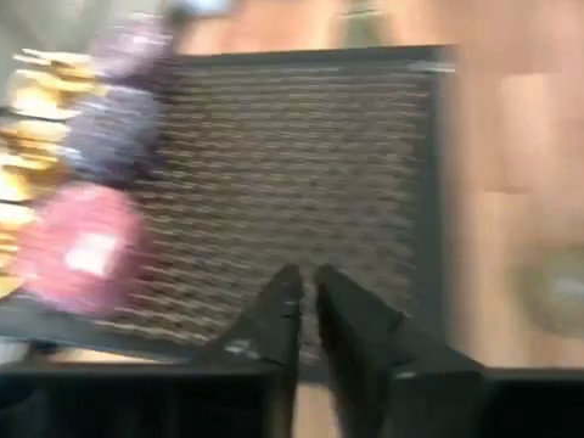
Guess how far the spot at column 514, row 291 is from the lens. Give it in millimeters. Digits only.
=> 306
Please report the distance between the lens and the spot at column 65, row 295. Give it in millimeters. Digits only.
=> 170
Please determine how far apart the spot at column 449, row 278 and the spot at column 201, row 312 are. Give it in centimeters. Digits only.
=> 11.9
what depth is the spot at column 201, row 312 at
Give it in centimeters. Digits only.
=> 19.3
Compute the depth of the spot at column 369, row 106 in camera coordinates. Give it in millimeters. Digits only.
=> 239
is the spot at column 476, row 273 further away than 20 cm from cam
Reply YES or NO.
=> YES
